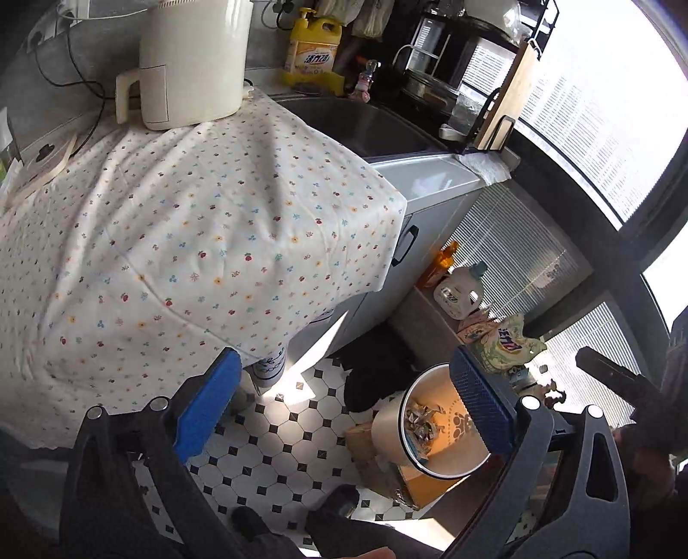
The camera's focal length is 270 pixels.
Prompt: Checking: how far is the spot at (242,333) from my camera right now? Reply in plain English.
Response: From where the picture was taken, the spot at (242,333) is about 302 millimeters away.

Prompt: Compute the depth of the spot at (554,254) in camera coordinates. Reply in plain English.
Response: The camera sees the spot at (554,254) at a depth of 633 millimeters.

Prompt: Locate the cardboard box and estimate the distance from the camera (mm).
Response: (424,483), 550 millimeters

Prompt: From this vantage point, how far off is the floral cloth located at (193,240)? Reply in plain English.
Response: The floral cloth located at (193,240) is at a depth of 236 millimeters.

